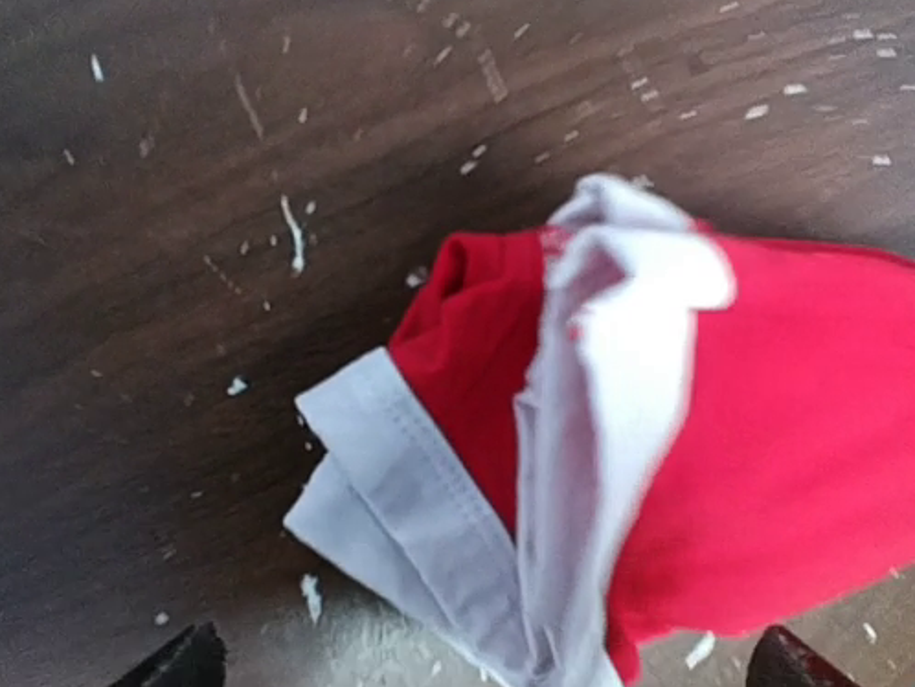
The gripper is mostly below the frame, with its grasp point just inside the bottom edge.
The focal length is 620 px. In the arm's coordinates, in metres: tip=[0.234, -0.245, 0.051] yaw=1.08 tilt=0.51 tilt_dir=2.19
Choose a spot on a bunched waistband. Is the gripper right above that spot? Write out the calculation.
Bunched waistband: at (427, 520)
Going straight down, the gripper lands at: (467, 631)
Gap right in the image: about -0.007 m
Gap up in the image: about 0.022 m
Image right, in the arm's axes = (cos(yaw), sin(yaw)) = (cos(1.08), sin(1.08)) = (0.471, 0.882)
Image up, in the arm's axes = (-sin(yaw), cos(yaw)) = (-0.882, 0.471)
Move = gap right * image right + gap up * image up = -0.007 * (0.471, 0.882) + 0.022 * (-0.882, 0.471) = (-0.023, 0.004) m
Goal = tip + move = (0.234, -0.245) + (-0.023, 0.004) = (0.211, -0.241) m
Distance to move = sqrt((-0.023)^2 + 0.004^2) = 0.023 m
Lined up (within 0.02 m)? 0.023 >= 0.02, so no
